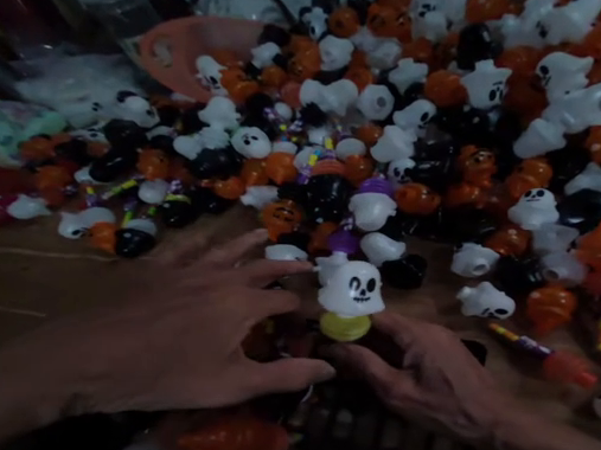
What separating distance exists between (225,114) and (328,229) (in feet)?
0.69

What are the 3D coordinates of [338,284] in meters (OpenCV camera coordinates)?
(0.021, 0.044, 0.203)

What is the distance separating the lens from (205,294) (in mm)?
175

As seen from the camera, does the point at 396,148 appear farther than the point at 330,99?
No

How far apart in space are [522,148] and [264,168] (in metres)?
0.26

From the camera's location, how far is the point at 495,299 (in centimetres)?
25.5

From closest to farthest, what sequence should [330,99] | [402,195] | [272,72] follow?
1. [402,195]
2. [330,99]
3. [272,72]

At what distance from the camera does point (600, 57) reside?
31.2 centimetres

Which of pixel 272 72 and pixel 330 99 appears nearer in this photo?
pixel 330 99

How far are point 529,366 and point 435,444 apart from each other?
0.10 m

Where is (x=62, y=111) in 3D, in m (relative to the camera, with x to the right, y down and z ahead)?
(-0.400, -0.247, 0.807)

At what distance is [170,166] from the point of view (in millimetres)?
497

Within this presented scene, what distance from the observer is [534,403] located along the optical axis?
21.5 centimetres

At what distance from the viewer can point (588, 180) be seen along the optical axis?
283 millimetres

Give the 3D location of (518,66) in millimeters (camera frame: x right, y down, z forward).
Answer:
(190, -180, 337)

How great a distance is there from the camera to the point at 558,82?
0.31m

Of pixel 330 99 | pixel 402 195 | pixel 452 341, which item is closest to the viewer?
pixel 452 341

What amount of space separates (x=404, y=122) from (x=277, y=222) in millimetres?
173

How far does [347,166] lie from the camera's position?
1.270ft

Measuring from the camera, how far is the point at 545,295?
241mm

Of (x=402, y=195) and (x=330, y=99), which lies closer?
(x=402, y=195)

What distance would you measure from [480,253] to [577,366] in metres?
0.13

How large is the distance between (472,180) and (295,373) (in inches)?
10.62
